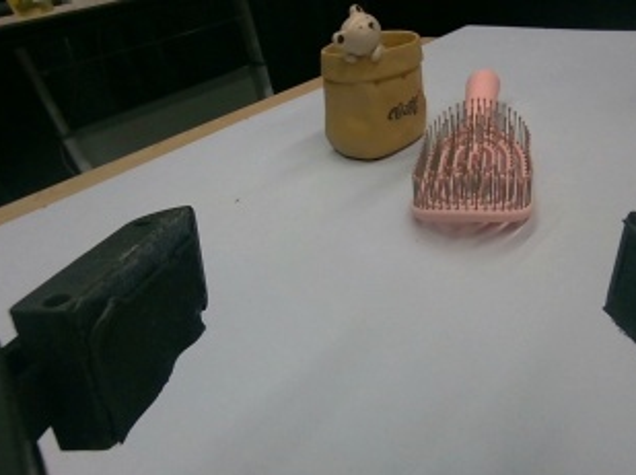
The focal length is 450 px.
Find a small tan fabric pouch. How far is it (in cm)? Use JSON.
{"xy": [371, 95], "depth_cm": 32.1}
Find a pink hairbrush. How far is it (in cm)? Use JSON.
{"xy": [474, 163], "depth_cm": 26.5}
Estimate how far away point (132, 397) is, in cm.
7.2
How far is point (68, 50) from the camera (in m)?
1.406
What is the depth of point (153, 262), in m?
0.079
